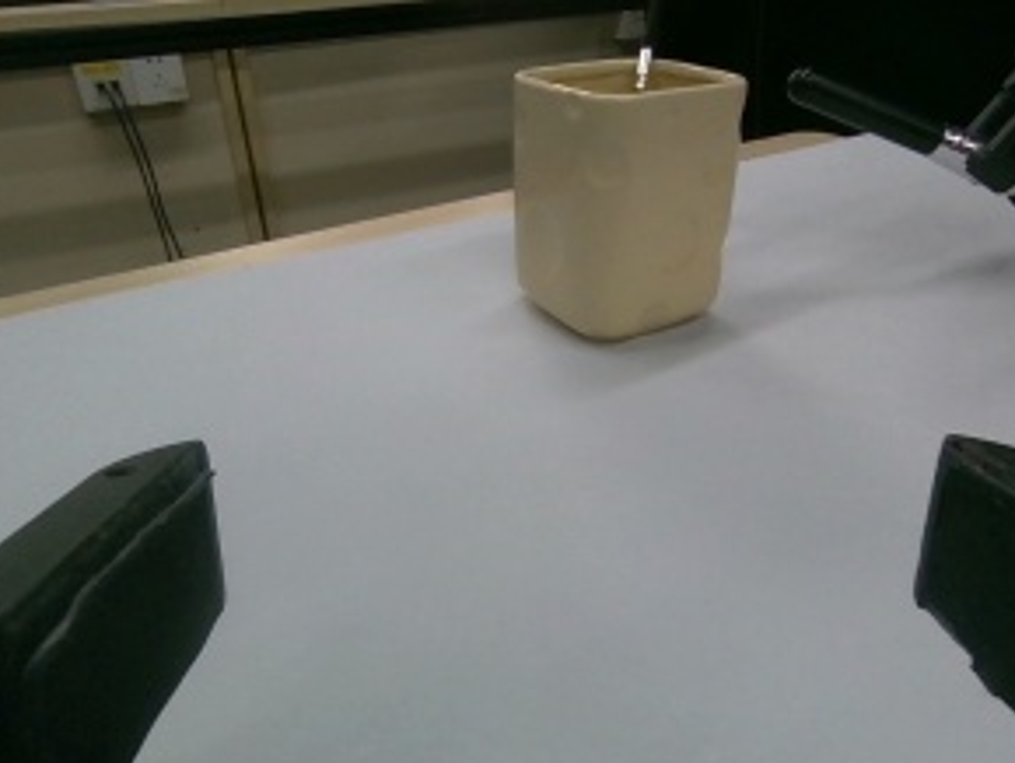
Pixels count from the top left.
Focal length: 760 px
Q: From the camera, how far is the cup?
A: 297 mm
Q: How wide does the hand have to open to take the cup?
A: 95 mm
